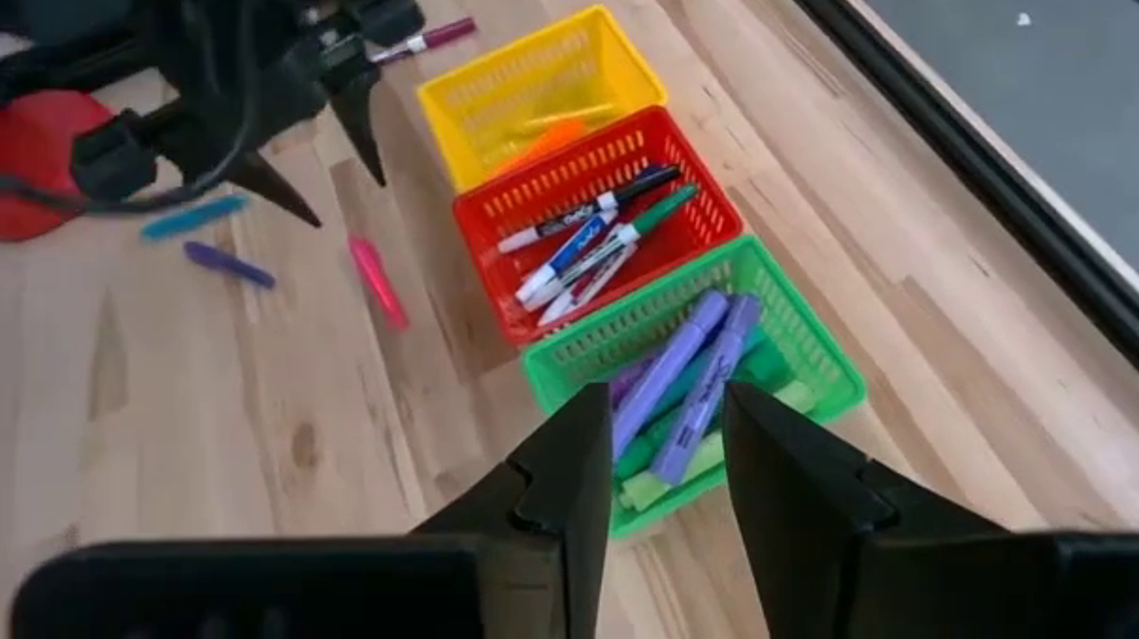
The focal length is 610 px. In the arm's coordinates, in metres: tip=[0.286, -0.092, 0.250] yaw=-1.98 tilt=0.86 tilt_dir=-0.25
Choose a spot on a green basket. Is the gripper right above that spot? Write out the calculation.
Green basket: pixel (698, 366)
Going straight down, the gripper lands at: (720, 550)
Gap right in the picture ~ -0.004 m
Gap up in the picture ~ 0.098 m
Picture right, in the arm's axes = (cos(yaw), sin(yaw)) = (cos(-1.98), sin(-1.98)) = (-0.398, -0.917)
Picture up, in the arm's axes = (-sin(yaw), cos(yaw)) = (0.917, -0.398)
Move = gap right * picture right + gap up * picture up = -0.004 * (-0.398, -0.917) + 0.098 * (0.917, -0.398) = (0.091, -0.035) m
Target = tip + move = (0.286, -0.092) + (0.091, -0.035) = (0.377, -0.127) m
Length of the move = sqrt(0.091**2 + (-0.035)**2) = 0.097 m
Lined up (within 0.02 m)? 0.097 >= 0.02, so no
